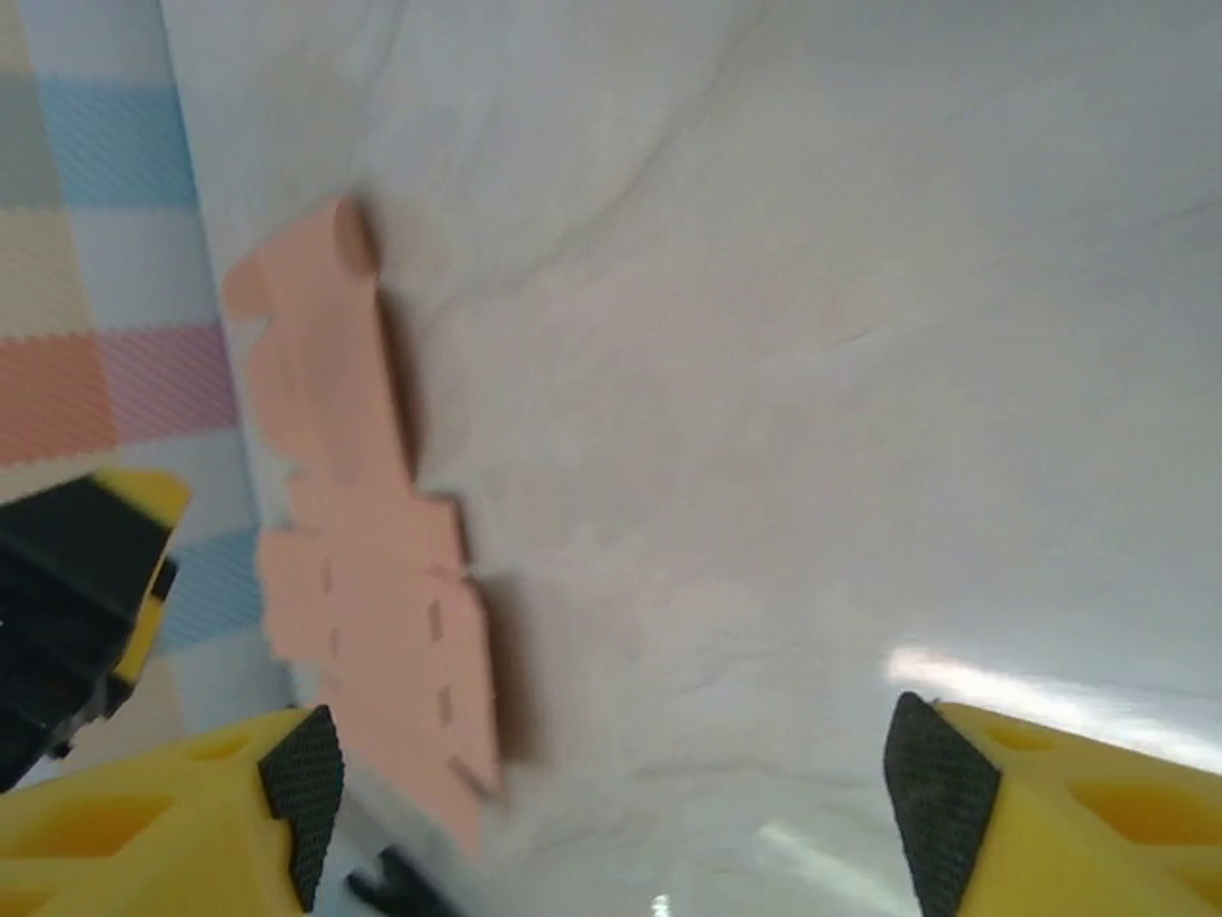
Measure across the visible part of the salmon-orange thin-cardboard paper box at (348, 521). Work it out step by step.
Actual size ~ 34.4 cm
Edges: (276, 235), (422, 809)
Size in pixels = sqrt((422 - 276)**2 + (809 - 235)**2) = 592 px
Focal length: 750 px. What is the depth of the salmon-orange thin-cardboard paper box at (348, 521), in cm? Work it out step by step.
Distance from the camera = focal length * actual size / size in pixels = 750 * 34.4 / 592 = 43.6 cm
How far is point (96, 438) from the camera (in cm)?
56.1
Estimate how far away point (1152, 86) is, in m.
0.13
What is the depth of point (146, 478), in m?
0.30
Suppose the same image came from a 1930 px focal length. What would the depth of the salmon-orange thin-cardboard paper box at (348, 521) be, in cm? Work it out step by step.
Distance from the camera = focal length * actual size / size in pixels = 1930 * 34.4 / 592 = 112.1 cm
